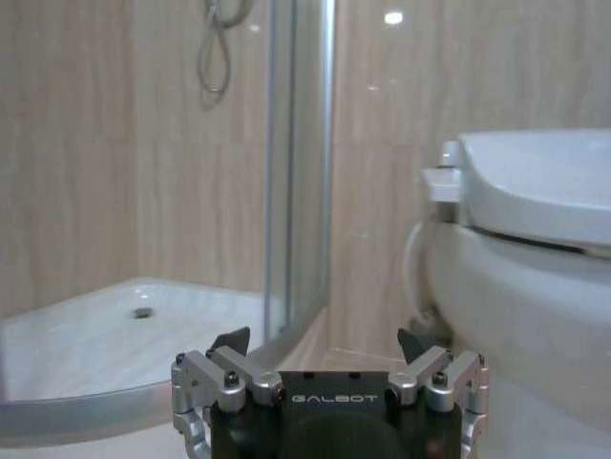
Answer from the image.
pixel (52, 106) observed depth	103.1 cm
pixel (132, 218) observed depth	135.8 cm
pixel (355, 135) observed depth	114.6 cm
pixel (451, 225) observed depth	75.9 cm
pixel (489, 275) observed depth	56.1 cm
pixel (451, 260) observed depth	72.2 cm
